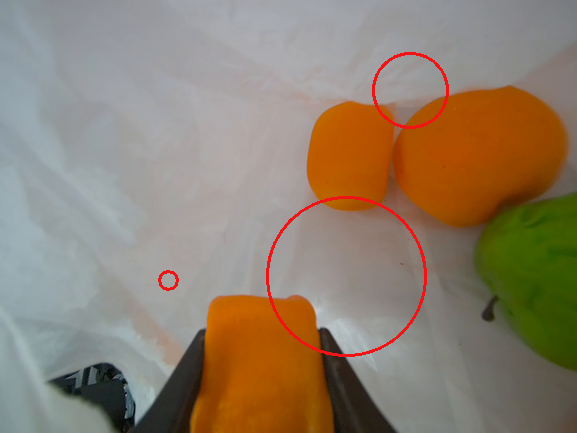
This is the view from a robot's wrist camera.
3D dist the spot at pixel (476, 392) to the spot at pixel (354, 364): 6.6 cm.
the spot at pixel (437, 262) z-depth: 17.5 cm.
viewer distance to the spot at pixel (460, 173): 14.0 cm.
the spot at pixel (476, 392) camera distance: 15.5 cm.
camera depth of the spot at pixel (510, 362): 15.1 cm.
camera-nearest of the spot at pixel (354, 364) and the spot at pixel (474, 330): The spot at pixel (474, 330).
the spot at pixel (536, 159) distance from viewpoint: 12.7 cm.
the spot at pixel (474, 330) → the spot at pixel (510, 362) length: 1.8 cm.
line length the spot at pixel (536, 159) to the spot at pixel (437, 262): 7.4 cm.
